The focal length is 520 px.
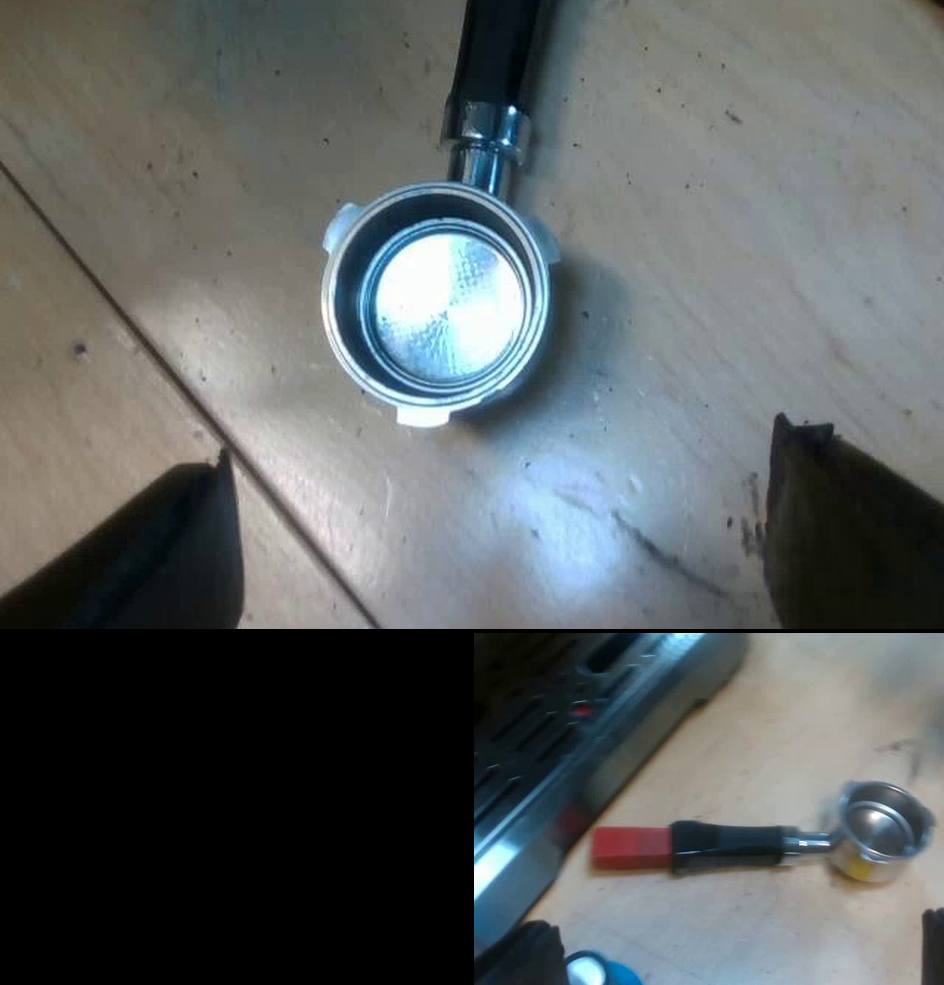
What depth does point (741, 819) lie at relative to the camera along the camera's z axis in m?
0.352

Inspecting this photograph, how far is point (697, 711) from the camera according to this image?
406 mm

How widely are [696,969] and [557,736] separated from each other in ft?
0.520

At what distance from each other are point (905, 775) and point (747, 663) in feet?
0.526

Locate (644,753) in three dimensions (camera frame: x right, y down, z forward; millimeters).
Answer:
(-43, -38, 350)

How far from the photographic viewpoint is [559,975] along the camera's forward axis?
116 mm

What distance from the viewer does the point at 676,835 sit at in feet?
1.016

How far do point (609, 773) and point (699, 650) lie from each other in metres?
0.113

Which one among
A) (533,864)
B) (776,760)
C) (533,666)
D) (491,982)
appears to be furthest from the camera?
(776,760)

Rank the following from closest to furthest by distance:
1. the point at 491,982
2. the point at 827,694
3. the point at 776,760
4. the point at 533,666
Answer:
1. the point at 491,982
2. the point at 533,666
3. the point at 776,760
4. the point at 827,694

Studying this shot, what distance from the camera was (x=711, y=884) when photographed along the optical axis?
32.4 centimetres

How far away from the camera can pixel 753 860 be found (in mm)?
318

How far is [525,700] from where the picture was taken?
1.066 ft

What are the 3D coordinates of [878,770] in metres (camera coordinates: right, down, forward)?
(0.126, -0.029, 0.383)

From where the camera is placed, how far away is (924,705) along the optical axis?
422mm

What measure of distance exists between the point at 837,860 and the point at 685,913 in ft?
0.326

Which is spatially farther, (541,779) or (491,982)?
(541,779)

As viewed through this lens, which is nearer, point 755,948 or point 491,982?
point 491,982

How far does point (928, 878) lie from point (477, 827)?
0.272 meters

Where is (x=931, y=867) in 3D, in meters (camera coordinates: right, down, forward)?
(0.148, 0.039, 0.339)

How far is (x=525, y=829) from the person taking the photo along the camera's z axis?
0.280 meters

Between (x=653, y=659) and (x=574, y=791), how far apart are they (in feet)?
0.355

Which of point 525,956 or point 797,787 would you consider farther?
point 797,787
